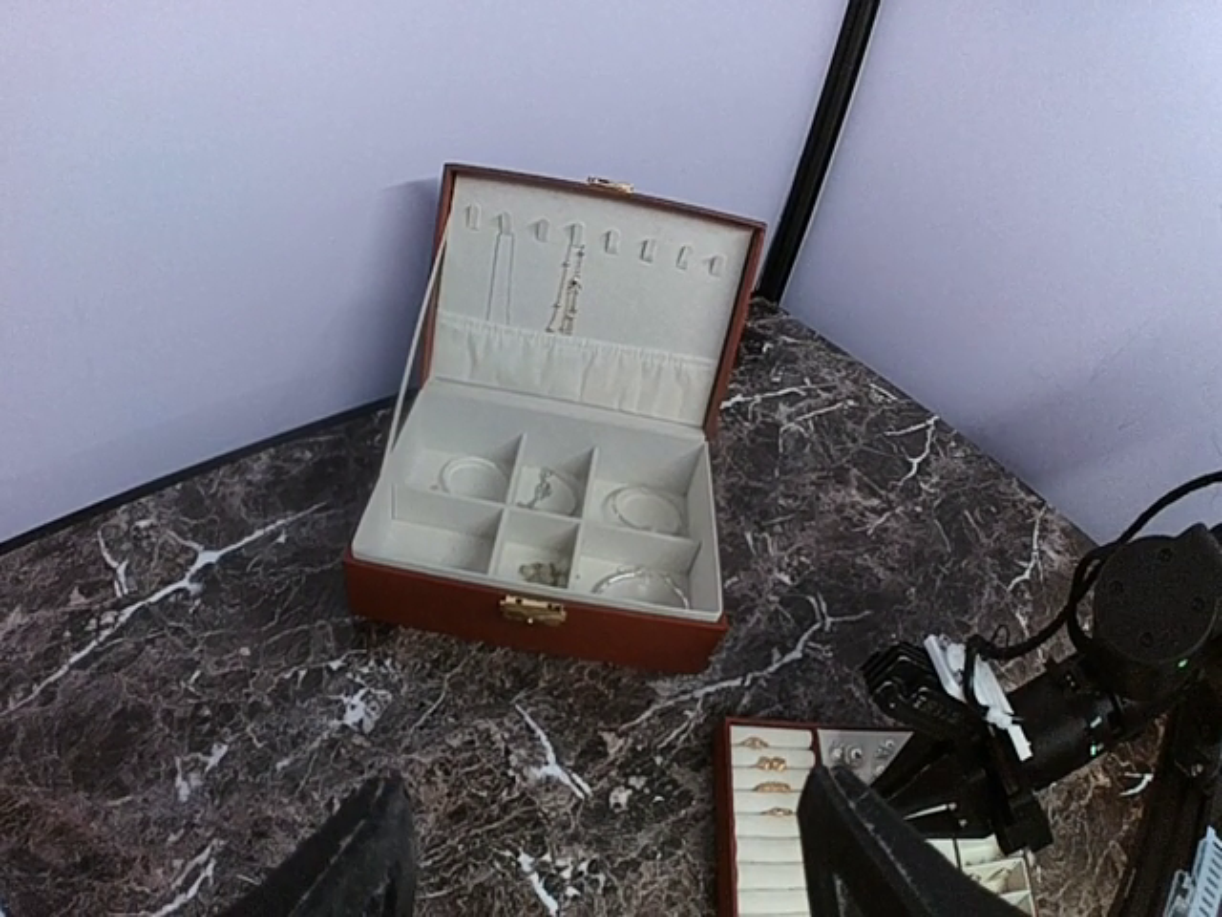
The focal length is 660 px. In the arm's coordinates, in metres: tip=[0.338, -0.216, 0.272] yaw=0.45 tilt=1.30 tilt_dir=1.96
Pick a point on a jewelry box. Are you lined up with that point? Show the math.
Jewelry box: at (541, 516)
Spot straight below the gripper: below the image
Error right in the image ≈ -0.001 m
Error up in the image ≈ 0.279 m
Image right, in the arm's axes = (cos(yaw), sin(yaw)) = (cos(0.45), sin(0.45)) = (0.900, 0.435)
Image up, in the arm's axes = (-sin(yaw), cos(yaw)) = (-0.435, 0.900)
Move = error right × image right + error up × image up = -0.001 × (0.900, 0.435) + 0.279 × (-0.435, 0.900) = (-0.122, 0.251) m
Goal = tip + move = (0.338, -0.216) + (-0.122, 0.251) = (0.216, 0.035) m
Distance to move = √((-0.122)² + 0.251²) = 0.279 m
Lined up (within 0.02 m)? 0.279 ≥ 0.02, so no
